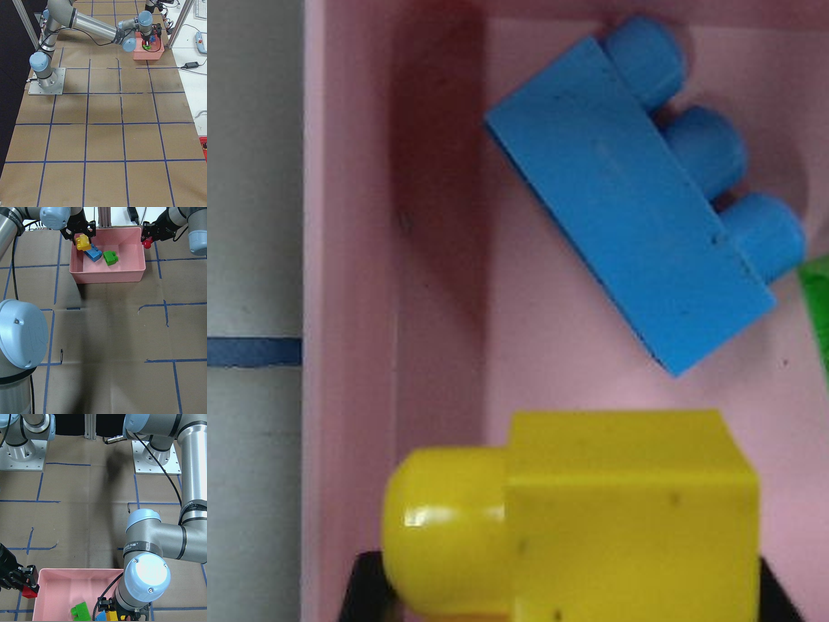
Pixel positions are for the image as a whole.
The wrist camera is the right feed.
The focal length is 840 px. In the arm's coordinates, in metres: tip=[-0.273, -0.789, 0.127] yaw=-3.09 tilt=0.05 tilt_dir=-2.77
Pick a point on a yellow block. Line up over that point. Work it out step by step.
Yellow block: pixel (619, 557)
Where the gripper would land: (570, 589)
Gap right in the picture ≈ 0.004 m
Gap up in the picture ≈ 0.022 m
Picture right, in the arm's axes = (cos(yaw), sin(yaw)) = (cos(-3.09), sin(-3.09)) = (-0.999, -0.052)
Picture up, in the arm's axes = (-sin(yaw), cos(yaw)) = (0.052, -0.999)
Move = gap right × picture right + gap up × picture up = 0.004 × (-0.999, -0.052) + 0.022 × (0.052, -0.999) = (-0.003, -0.022) m
Target = tip + move = (-0.273, -0.789) + (-0.003, -0.022) = (-0.276, -0.811) m
Length of the move = √((-0.003)² + (-0.022)²) = 0.022 m
Already lined up (within 0.02 m)? 0.022 ≥ 0.02, so no
